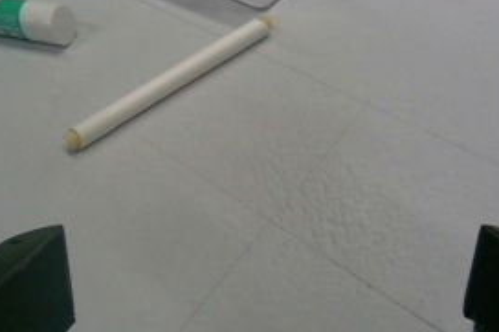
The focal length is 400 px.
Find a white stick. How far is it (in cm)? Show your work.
Location: (189, 70)
Edges: (68, 143), (270, 22)
Apparent size = √((270 - 68)² + (143 - 22)²) = 235 px
Real size ≈ 14.7 cm
Depth = focal length × real size / apparent size = 400 × 14.7 / 235 = 25.0 cm
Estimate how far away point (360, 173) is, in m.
0.206
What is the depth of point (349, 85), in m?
0.234
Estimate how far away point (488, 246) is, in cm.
8.2
